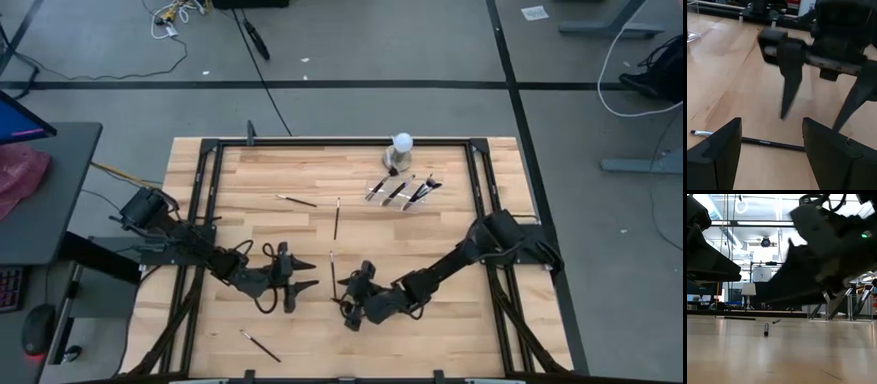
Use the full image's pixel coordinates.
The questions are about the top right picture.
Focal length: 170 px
Q: Can you tell me the distance from the gripper's fingers to the brush at (751, 140), in inches? Number only.
A: 4
